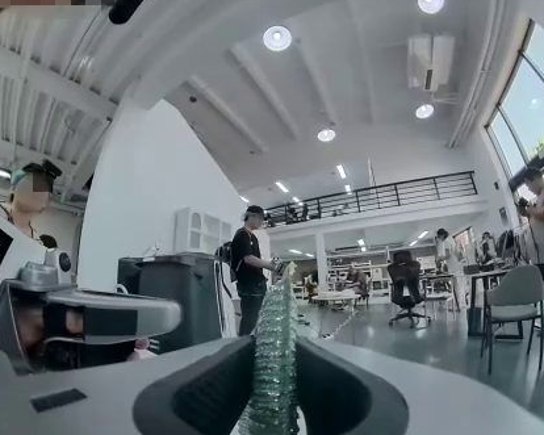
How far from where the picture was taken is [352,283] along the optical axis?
15.107 ft

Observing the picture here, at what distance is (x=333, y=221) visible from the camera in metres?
5.71

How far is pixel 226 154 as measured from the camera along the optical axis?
6.83 metres

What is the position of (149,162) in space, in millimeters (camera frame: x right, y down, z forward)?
(-1503, -705, 2207)

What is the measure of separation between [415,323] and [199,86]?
253.82 inches

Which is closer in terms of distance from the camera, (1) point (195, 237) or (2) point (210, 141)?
(1) point (195, 237)

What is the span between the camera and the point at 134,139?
1325 millimetres

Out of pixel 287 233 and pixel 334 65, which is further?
pixel 287 233

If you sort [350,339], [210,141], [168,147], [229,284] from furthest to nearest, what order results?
[210,141], [168,147], [350,339], [229,284]

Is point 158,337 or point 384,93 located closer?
point 158,337

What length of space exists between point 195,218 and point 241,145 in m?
4.62

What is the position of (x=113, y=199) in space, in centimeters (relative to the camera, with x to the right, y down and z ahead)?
(-107.3, -15.0, 114.8)

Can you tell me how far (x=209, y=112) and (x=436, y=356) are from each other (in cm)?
658.4

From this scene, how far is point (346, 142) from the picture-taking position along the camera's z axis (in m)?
6.12

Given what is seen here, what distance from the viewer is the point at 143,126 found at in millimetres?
1419

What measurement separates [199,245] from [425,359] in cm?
282.6

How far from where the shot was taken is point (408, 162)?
520.9 centimetres

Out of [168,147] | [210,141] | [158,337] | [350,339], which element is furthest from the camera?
[210,141]

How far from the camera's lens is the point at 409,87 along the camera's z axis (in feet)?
13.38

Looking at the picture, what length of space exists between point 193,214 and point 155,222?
0.51m

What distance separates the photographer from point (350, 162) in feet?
20.16

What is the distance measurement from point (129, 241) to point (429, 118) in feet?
24.50

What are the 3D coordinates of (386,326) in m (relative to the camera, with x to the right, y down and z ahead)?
(1.739, 1.609, 2.425)
